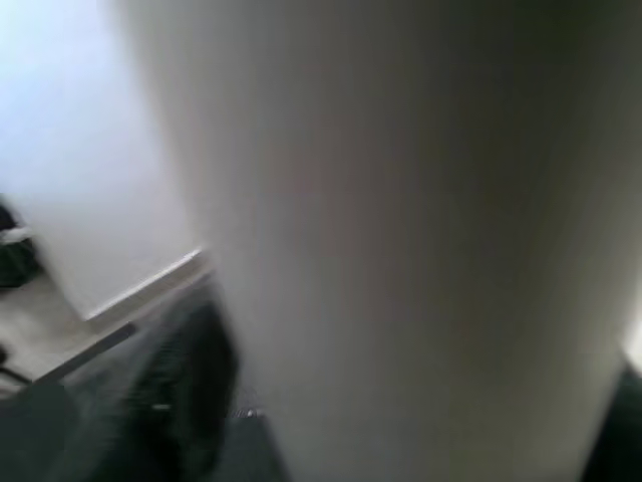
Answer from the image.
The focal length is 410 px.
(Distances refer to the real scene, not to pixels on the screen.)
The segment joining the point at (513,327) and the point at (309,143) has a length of 3 centimeters.
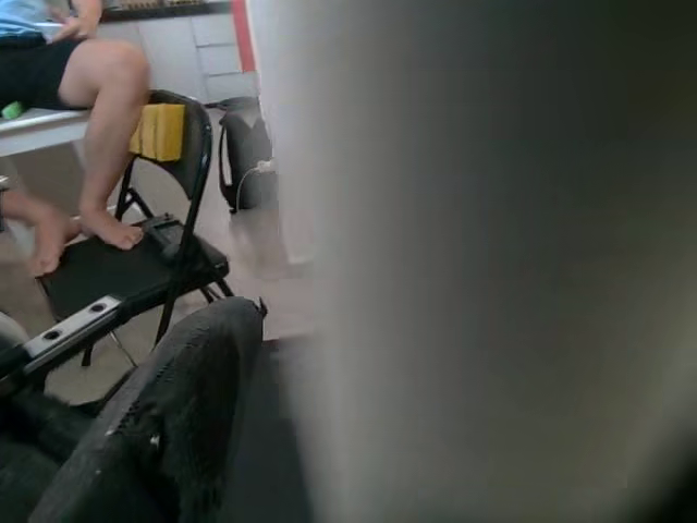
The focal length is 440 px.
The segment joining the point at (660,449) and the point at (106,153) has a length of 107 centimeters.
